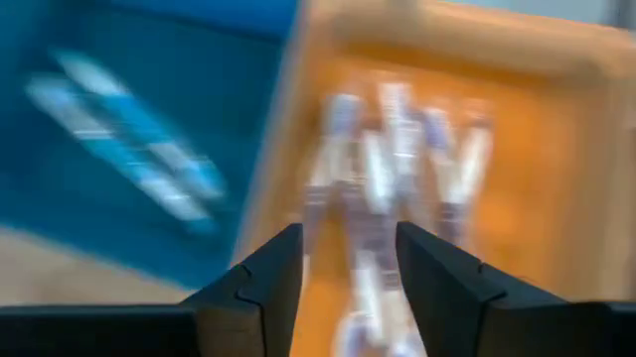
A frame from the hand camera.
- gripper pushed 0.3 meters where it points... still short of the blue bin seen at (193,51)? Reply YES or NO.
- NO
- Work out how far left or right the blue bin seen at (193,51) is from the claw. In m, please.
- 0.116 meters left
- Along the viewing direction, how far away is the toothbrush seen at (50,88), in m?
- about 0.253 meters
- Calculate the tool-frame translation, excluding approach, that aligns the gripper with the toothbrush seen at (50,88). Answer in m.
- 0.229 meters left, 0.033 meters up
